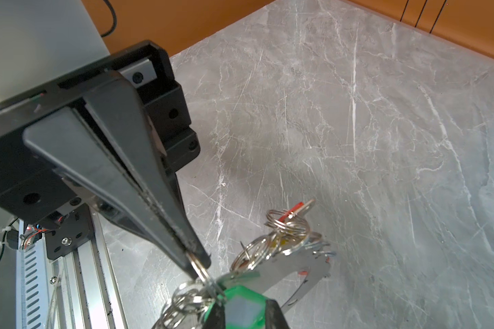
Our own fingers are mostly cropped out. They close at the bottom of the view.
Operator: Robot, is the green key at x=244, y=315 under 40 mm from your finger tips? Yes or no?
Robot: Yes
